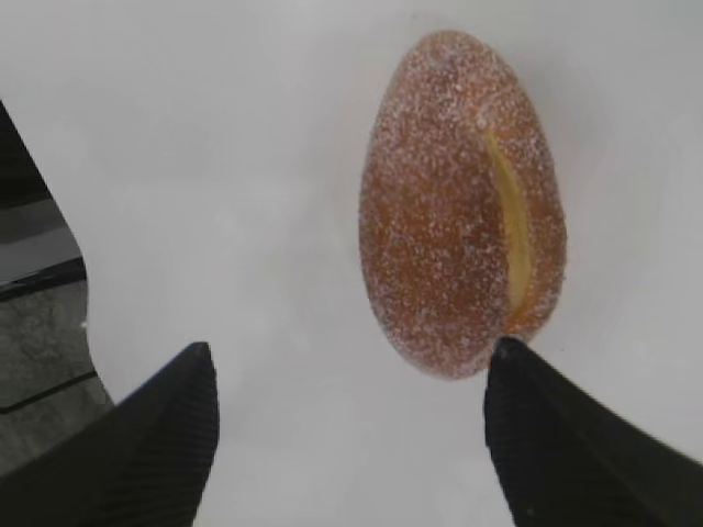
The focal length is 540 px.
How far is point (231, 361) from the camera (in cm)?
24.2
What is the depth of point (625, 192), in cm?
19.8
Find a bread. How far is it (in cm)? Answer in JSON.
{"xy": [461, 203], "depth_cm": 14.6}
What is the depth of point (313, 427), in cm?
24.7
